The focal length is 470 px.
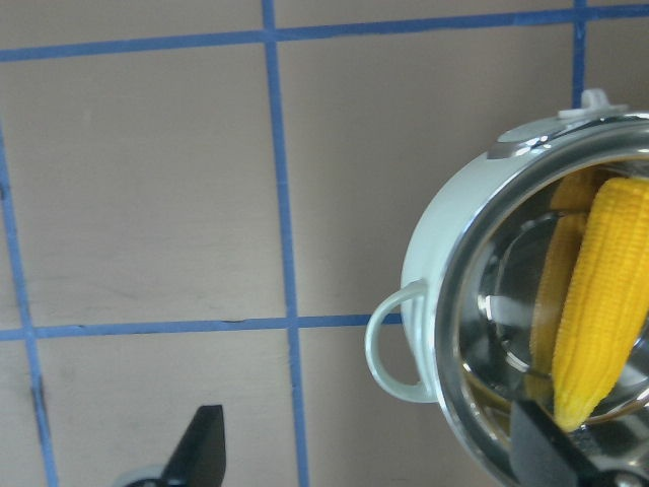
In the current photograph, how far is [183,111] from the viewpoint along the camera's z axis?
0.381 metres

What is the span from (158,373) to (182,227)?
133 mm

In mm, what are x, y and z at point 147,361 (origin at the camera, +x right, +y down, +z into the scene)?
(-160, 105, 413)

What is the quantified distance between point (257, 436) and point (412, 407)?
0.461ft

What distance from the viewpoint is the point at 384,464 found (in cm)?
41.9

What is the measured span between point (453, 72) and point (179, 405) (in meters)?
0.366

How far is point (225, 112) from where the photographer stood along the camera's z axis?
0.380 meters

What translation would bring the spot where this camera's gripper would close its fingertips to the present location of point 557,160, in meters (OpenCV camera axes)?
(0.117, -0.105, 0.104)

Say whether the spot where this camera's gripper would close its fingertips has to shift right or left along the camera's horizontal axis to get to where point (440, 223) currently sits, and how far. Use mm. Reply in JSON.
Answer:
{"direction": "right", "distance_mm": 62}

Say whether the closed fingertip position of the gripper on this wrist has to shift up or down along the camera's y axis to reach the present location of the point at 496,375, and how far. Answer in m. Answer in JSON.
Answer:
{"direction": "down", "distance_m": 0.041}

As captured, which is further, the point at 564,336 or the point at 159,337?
the point at 159,337

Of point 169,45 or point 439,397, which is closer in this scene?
point 439,397

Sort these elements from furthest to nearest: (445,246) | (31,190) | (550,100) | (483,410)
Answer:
(31,190) > (550,100) > (483,410) > (445,246)

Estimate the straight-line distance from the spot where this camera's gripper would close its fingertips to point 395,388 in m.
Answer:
0.149

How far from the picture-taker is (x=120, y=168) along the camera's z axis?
390mm

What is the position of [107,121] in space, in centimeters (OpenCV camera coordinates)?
(-18.1, -10.0, 38.4)

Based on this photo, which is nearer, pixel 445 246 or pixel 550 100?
pixel 445 246

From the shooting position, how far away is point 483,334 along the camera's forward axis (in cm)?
35.4

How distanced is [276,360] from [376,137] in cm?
20.8

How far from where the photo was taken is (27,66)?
0.380 metres

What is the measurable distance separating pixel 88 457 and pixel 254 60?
38.1 centimetres

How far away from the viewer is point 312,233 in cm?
39.2

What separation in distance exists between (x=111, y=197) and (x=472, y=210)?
293 millimetres

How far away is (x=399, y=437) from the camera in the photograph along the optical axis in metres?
0.414

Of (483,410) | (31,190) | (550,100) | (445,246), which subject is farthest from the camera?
(31,190)

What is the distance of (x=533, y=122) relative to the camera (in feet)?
1.213

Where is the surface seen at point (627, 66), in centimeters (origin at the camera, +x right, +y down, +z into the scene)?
(23.3, -13.8, 36.5)
